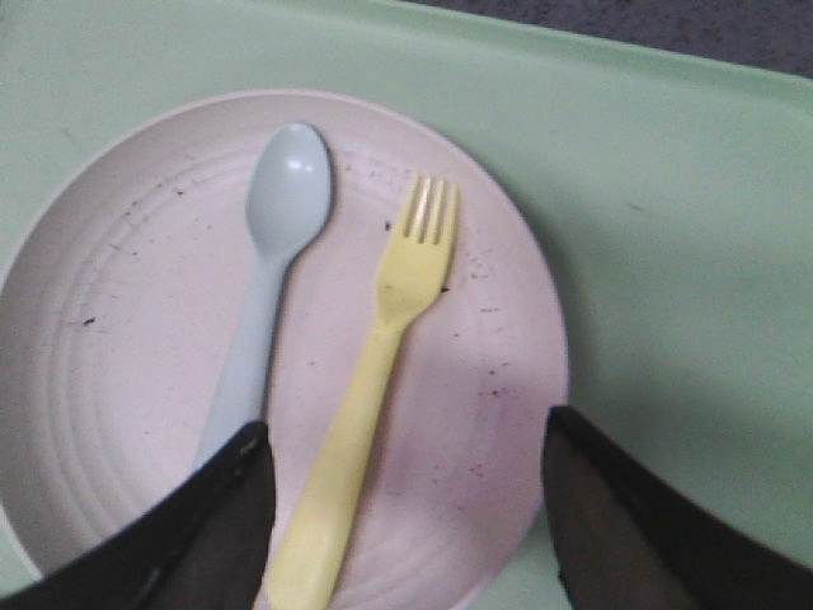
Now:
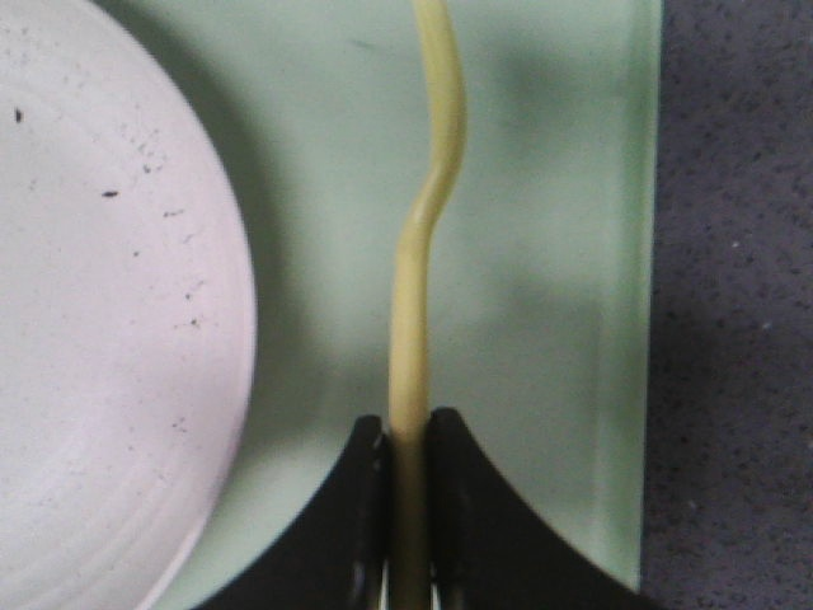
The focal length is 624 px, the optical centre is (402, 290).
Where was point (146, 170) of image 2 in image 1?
[473, 277]
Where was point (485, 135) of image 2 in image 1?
[728, 285]
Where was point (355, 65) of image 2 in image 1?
[630, 222]
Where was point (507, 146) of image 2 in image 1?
[745, 296]
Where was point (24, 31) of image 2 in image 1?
[407, 173]
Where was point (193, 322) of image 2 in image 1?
[494, 390]
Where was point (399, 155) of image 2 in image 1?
[659, 291]
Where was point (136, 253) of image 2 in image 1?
[456, 334]
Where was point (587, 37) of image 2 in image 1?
[812, 224]
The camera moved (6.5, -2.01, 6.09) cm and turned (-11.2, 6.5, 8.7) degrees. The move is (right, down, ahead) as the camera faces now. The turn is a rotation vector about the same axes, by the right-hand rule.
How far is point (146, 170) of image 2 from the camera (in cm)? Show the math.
Match in image 1: (473, 277)
Lens distortion: small
With the camera's turn undone = (473, 277) rotated by (11.2, -6.5, -8.7) degrees = (391, 148)
Shift in x = 391 - 146 = 245 px
Pixels from centre = 391 - 402 = -11 px
Depth = (focal length * move right - pixels from centre * move ahead) / shift = (624 * 6.5 - (-11) * 6.09) / 245 = (4056 - (-66.99)) / 245 = 4122.99 / 245 = 16.8 cm
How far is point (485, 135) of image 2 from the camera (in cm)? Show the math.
Match in image 1: (728, 285)
Lens distortion: small
With the camera's turn undone = (728, 285) rotated by (11.2, -6.5, -8.7) degrees = (637, 122)
Shift in x = 637 - 485 = 152 px
Pixels from centre = 637 - 402 = 235 px
Depth = (focal length * move right - pixels from centre * move ahead) / shift = (624 * 6.5 - 235 * 6.09) / 152 = (4056 - 1431.15) / 152 = 2624.85 / 152 = 17.3 cm
